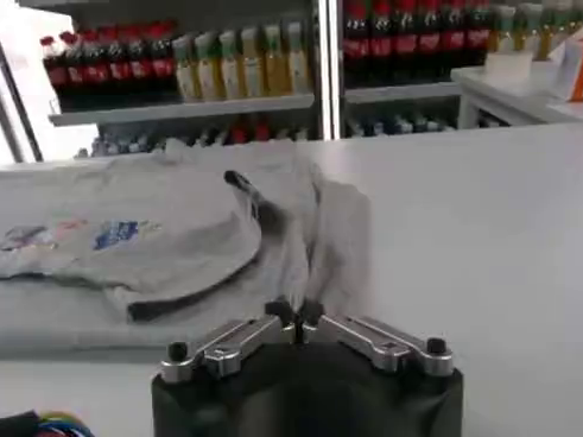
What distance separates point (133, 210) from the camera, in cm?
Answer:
38.8 centimeters
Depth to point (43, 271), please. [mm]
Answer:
297 millimeters
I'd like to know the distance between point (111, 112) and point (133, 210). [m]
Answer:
1.043 meters
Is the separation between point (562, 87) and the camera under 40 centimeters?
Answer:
no
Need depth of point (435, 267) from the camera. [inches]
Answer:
10.8 inches
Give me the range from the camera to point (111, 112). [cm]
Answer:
127.5 centimeters
